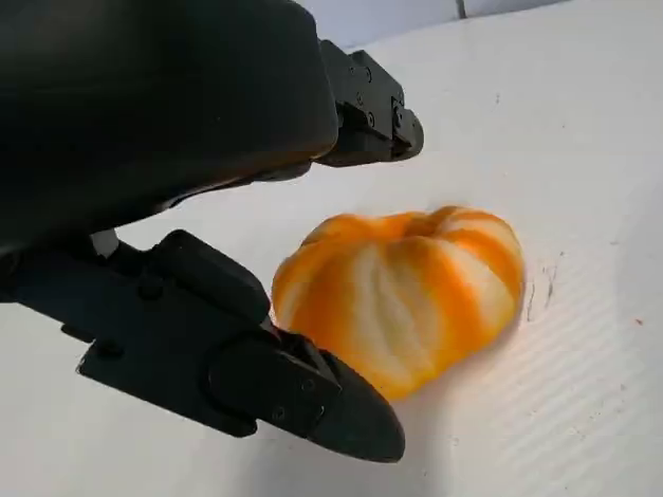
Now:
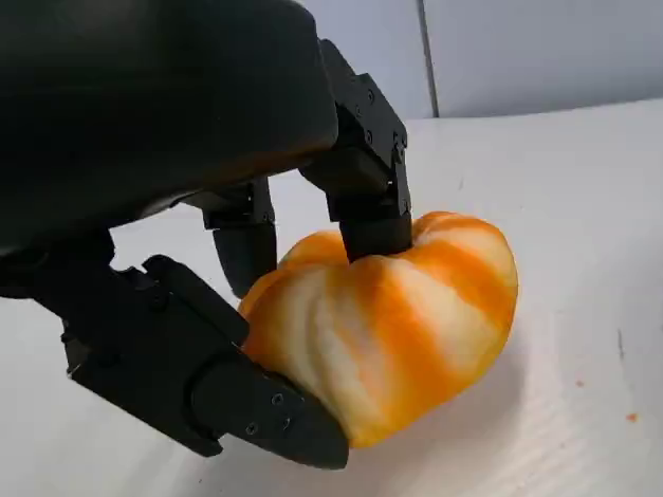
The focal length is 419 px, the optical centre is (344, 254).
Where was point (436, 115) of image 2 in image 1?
[462, 16]
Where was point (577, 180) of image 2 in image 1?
[632, 79]
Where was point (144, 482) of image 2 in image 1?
[223, 439]
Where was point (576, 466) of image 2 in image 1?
[637, 407]
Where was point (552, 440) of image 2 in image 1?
[610, 381]
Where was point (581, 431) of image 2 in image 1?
[641, 371]
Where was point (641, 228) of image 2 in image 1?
out of view
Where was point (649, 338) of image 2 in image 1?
out of view
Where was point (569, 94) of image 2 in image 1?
out of view
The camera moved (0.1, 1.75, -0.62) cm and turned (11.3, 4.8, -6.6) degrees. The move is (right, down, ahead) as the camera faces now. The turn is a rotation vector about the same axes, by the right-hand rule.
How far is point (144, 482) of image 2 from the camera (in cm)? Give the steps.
Same point in image 1: (223, 439)
Lens distortion: small
Without the rotation = (223, 439) rotated by (-11.3, -4.8, 6.6) degrees = (138, 536)
Disparity in y = 536 - 482 = 54 px
Pixels from centre = 536 - 254 = 282 px
Depth = (focal length * move down - pixels from centre * move ahead) / disparity = (419 * 1.75 - 282 * (-0.62)) / 54 = (733.25 - (-174.84)) / 54 = 908.09 / 54 = 16.8 cm
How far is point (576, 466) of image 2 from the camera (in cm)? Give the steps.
Same point in image 1: (637, 407)
Lens distortion: small
Without the rotation = (637, 407) rotated by (-11.3, -4.8, 6.6) degrees = (590, 531)
Disparity in y = 531 - 466 = 65 px
Pixels from centre = 531 - 254 = 277 px
Depth = (focal length * move down - pixels from centre * move ahead) / disparity = (419 * 1.75 - 277 * (-0.62)) / 65 = (733.25 - (-171.74)) / 65 = 904.99 / 65 = 13.9 cm
